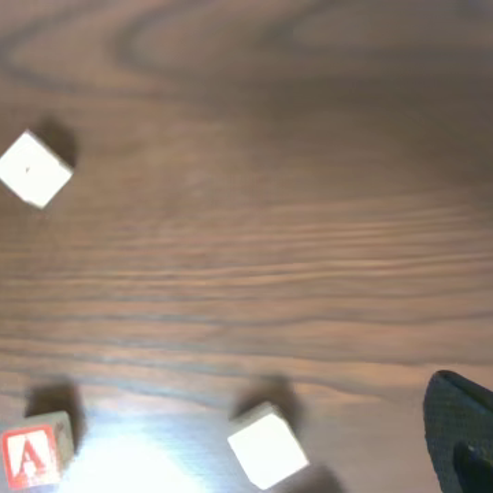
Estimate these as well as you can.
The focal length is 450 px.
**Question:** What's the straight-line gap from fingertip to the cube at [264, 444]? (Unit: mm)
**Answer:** ~177 mm.

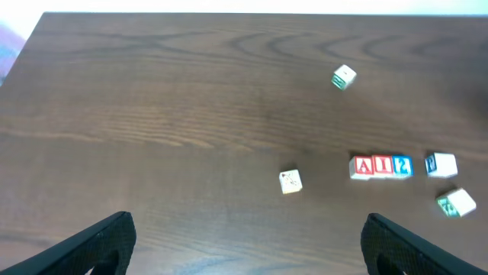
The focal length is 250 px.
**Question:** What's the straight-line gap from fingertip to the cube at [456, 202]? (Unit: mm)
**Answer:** ~426 mm.

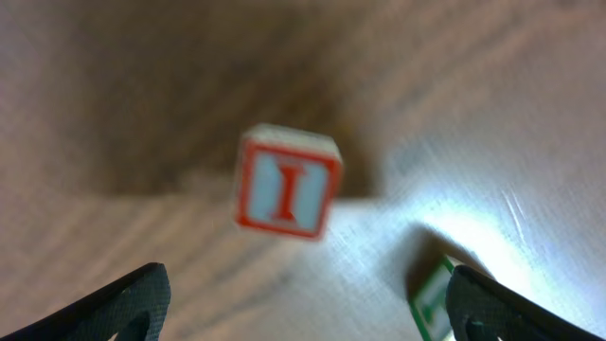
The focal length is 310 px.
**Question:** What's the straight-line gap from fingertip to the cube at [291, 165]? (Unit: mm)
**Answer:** ~36 mm.

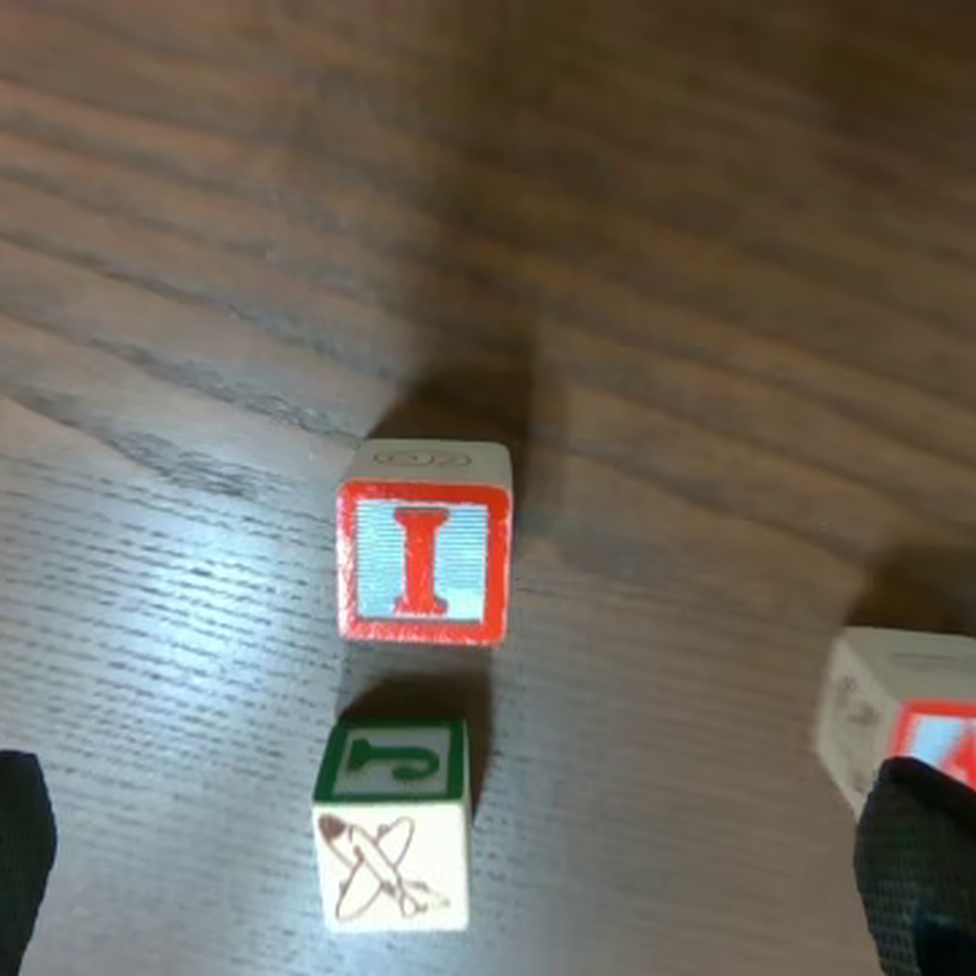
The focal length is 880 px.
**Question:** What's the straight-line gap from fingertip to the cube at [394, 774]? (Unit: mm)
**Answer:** ~85 mm.

